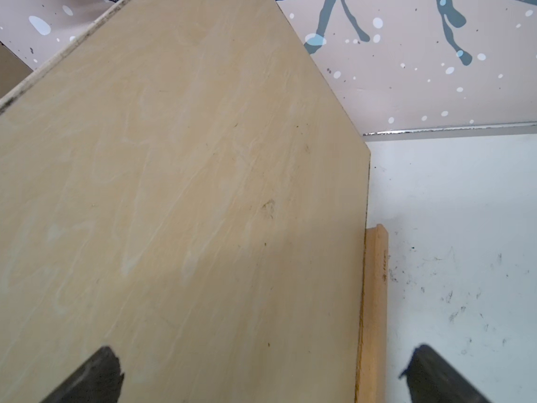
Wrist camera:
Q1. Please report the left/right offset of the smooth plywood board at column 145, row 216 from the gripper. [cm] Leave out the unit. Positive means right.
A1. -6

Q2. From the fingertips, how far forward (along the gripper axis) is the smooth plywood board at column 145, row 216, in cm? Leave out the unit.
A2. 7

